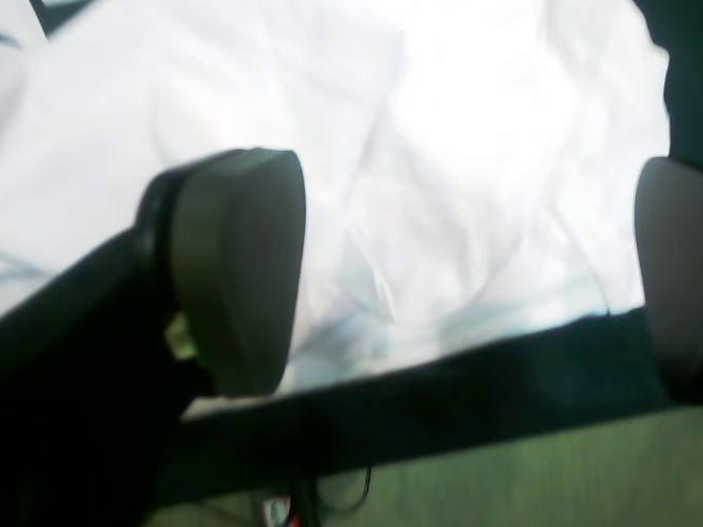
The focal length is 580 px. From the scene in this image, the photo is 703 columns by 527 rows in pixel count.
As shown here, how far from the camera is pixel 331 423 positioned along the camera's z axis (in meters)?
0.266

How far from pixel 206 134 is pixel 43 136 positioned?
6.2 centimetres

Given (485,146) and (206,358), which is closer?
(206,358)

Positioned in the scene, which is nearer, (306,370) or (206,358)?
(206,358)

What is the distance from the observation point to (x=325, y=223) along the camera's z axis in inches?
9.73

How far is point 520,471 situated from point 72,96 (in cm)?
100.9

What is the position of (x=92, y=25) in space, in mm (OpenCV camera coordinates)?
(-99, -93, 244)

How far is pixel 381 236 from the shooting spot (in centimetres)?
24.6

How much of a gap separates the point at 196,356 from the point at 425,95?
177 mm

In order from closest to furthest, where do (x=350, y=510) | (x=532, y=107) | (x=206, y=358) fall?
(x=206, y=358) < (x=532, y=107) < (x=350, y=510)

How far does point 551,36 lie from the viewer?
22.5cm

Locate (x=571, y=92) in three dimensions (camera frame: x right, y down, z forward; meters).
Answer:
(0.092, -0.072, 0.228)

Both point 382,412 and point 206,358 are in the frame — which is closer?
point 206,358

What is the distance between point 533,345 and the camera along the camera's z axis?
249 mm

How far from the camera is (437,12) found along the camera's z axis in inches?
8.95

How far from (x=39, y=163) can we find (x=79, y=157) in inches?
0.58

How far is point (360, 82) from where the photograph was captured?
23.6cm

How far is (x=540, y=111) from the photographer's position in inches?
9.07

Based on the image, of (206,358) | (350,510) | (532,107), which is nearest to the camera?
(206,358)

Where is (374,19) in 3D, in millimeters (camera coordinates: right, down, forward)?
(10, -98, 231)

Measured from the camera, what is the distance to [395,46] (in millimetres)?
232

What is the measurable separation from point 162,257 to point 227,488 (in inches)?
8.89

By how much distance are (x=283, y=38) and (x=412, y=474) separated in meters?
0.967
